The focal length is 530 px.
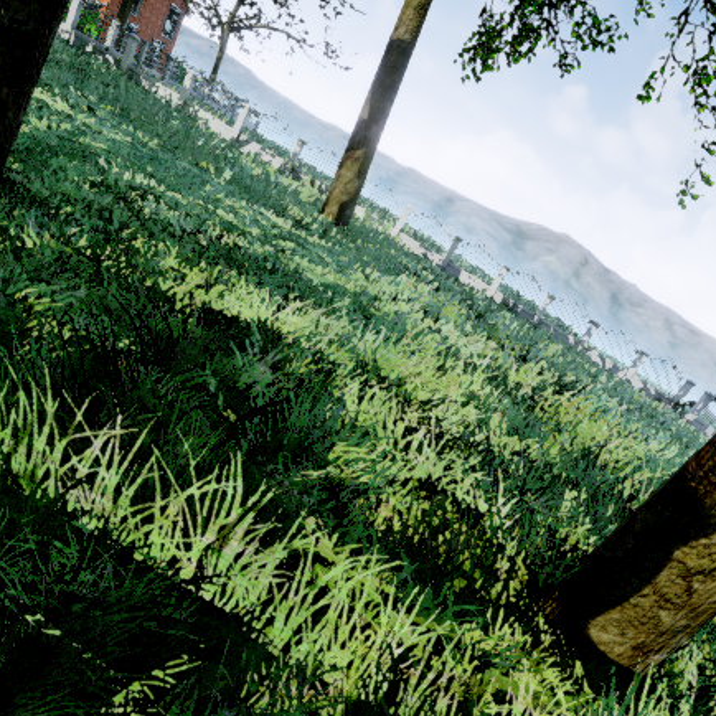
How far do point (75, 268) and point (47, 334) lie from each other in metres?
1.17

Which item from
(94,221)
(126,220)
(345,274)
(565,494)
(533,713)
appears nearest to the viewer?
(533,713)

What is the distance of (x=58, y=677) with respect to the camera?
2.15 m

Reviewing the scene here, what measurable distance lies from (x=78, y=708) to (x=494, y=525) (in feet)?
12.6

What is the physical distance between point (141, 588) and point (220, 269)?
5.94 m

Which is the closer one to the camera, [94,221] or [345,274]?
[94,221]

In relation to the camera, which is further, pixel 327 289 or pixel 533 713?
pixel 327 289

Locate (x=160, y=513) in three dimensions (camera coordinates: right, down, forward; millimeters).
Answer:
(-1192, 959, 3182)

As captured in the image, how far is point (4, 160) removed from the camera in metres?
6.68

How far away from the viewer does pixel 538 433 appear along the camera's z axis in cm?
873

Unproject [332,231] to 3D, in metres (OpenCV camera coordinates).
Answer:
(-0.84, -4.24, 18.75)

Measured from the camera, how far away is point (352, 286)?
13.3 m

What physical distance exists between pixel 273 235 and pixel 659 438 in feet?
41.4

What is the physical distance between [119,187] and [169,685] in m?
9.65

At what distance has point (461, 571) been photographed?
4.25 meters

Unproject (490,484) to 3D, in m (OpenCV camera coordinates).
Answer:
(1.57, 1.50, 6.03)

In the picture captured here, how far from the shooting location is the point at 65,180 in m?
8.44

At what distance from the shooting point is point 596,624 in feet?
12.8

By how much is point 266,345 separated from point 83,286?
198cm

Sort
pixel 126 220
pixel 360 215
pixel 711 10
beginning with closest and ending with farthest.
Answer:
pixel 126 220, pixel 711 10, pixel 360 215

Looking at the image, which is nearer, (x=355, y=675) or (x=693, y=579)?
(x=355, y=675)

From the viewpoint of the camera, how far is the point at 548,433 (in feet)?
28.2

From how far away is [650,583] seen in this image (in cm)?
367
